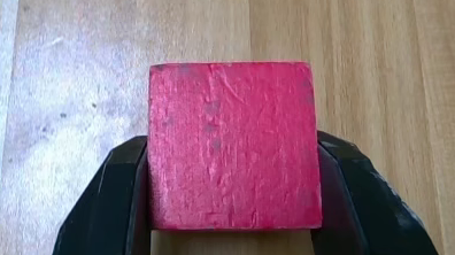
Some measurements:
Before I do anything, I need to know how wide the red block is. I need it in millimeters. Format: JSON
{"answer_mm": 39}
